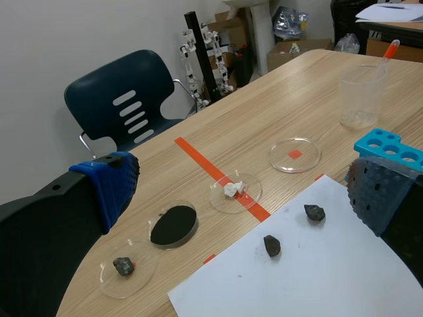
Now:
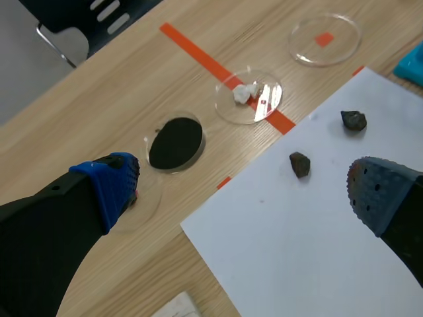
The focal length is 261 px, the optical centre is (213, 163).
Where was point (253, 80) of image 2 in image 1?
[240, 180]
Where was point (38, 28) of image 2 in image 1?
[81, 136]
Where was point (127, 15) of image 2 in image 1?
[152, 130]
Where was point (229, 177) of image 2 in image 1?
[214, 255]
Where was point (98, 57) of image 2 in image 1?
hidden
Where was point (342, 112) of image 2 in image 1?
[305, 205]
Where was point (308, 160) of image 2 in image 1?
[278, 242]
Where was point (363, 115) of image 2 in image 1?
[321, 209]
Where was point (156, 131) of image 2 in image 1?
[160, 215]
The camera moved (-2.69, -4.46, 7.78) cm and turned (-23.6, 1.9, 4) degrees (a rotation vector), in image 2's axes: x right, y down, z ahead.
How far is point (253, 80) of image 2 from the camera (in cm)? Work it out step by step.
Match in image 1: (240, 180)
Lens distortion: small
Without the rotation = (240, 180) rotated by (23.6, -1.9, -4) degrees = (230, 67)
Disparity in x = 230 - 253 = -23 px
Pixels from centre = 230 - 213 = 17 px
Depth = (focal length * move right - pixels from centre * move ahead) / disparity = (261 * (-2.69) - 17 * 7.78) / (-23) = (-702.09 - 132.26) / (-23) = -834.35 / (-23) = 36.3 cm
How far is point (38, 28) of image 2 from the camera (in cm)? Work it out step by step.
Match in image 1: (81, 136)
Lens distortion: small
Without the rotation = (81, 136) rotated by (23.6, -1.9, -4) degrees = (45, 26)
Disparity in x = 45 - 38 = 7 px, too small to triangulate
Depth by eye: about 80.7 cm
